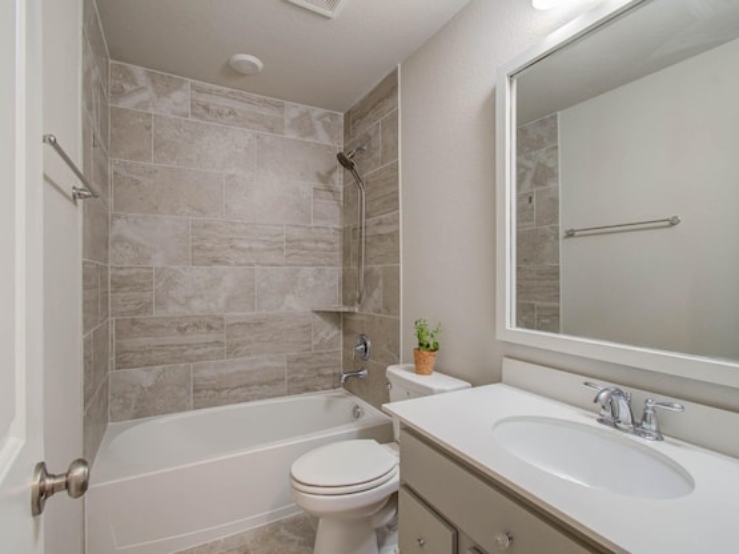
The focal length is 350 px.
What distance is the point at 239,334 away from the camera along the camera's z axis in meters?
2.29

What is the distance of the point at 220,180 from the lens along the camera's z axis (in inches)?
87.8

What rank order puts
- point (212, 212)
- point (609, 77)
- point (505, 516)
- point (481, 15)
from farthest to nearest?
1. point (212, 212)
2. point (481, 15)
3. point (609, 77)
4. point (505, 516)

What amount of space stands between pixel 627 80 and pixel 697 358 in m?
0.81

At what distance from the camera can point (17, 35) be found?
436 mm

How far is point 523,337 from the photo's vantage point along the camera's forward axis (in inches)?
51.6

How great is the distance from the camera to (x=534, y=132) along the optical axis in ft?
4.36

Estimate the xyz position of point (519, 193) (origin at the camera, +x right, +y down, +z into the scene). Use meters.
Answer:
(0.57, -0.32, 1.37)

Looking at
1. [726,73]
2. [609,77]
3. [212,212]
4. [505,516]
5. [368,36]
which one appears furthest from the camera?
[212,212]

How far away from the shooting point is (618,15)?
3.52ft

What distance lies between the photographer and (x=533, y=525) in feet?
2.28

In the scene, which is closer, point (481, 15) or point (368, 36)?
point (481, 15)

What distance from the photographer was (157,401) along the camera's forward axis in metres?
2.07

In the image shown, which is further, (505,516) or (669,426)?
(669,426)

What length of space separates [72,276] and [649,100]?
188 centimetres

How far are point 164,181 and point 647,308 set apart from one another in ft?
7.77

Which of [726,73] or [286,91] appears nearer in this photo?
[726,73]

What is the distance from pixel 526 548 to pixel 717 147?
103 cm

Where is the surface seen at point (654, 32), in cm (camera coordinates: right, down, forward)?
(80, -69, 102)

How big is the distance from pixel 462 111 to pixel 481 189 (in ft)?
1.27

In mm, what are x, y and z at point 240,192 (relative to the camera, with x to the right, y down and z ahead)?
(-858, -559, 2292)

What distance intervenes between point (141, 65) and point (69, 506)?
2.20 metres

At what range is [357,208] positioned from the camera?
8.06 feet
